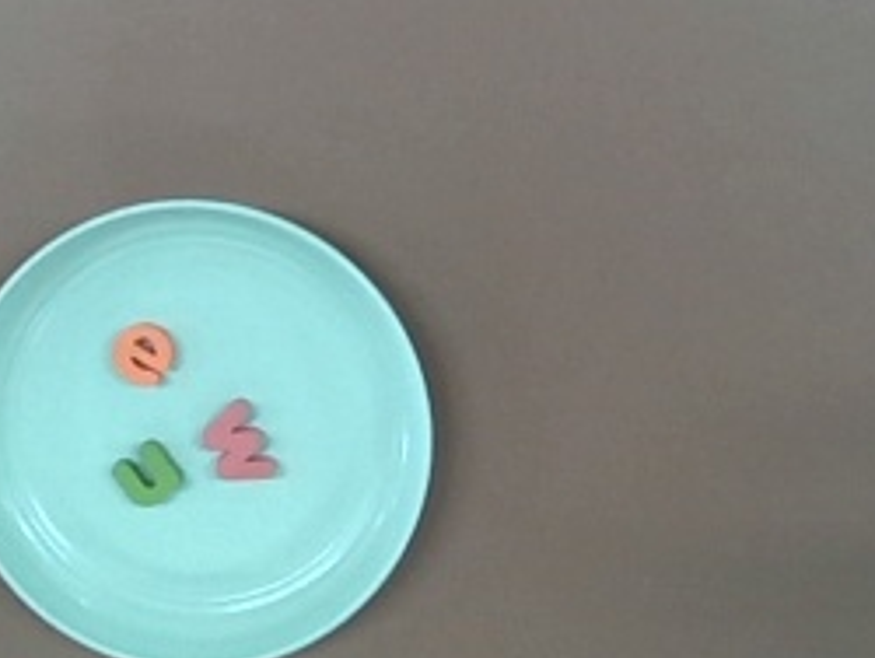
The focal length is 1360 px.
Verify: width of the blue plate at (232, 575) > 10 cm?
(A) No
(B) Yes
=> B
Guess how far the blue plate at (232, 575) is from the lens.
(A) 58.4 cm
(B) 125.4 cm
(C) 577.4 cm
(D) 269.1 cm
=> A
